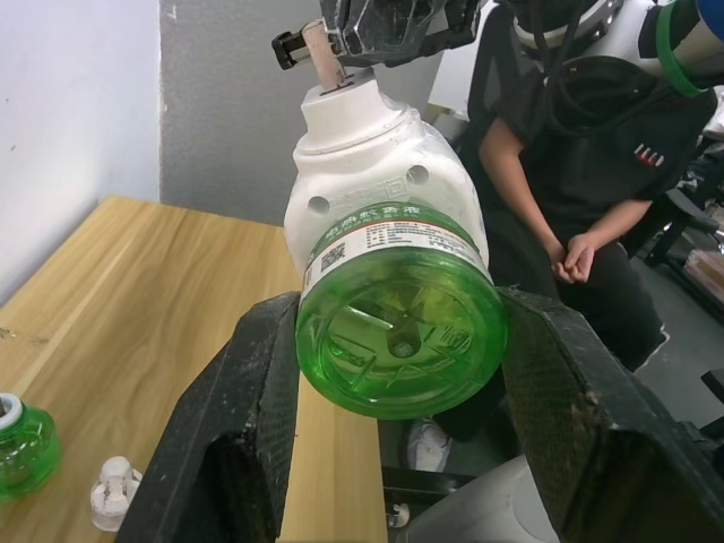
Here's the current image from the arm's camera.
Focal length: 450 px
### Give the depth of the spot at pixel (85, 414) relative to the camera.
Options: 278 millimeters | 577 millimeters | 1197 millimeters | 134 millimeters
278 millimeters

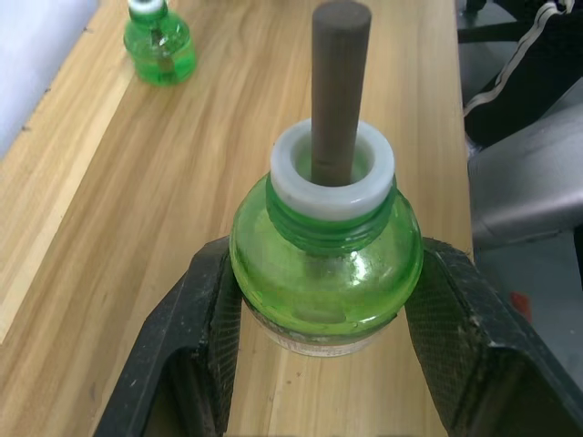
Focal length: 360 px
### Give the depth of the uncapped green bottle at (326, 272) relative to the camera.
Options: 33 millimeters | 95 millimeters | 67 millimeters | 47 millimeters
67 millimeters

